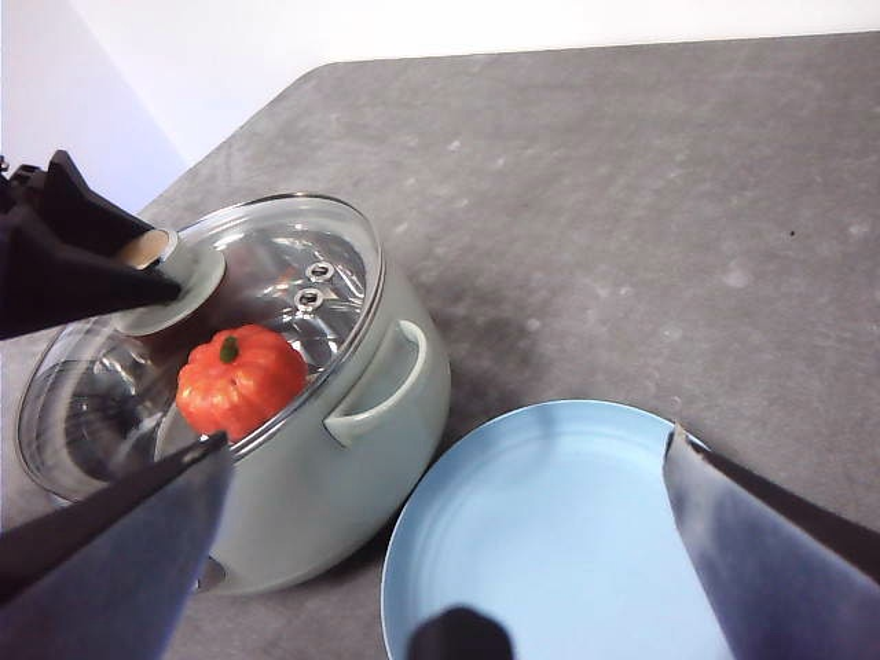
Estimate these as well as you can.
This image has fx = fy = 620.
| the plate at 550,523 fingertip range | 9.9in. |
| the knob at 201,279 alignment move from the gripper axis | Left 5.7in, down 1.3in. |
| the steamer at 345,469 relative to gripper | Left 2.2in, down 4.6in, forward 6.5in. |
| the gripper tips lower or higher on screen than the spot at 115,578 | Higher. |
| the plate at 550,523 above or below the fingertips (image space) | Below. |
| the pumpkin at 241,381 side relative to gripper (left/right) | Left. |
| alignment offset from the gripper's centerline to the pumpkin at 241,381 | Left 5.1in, down 3.9in. |
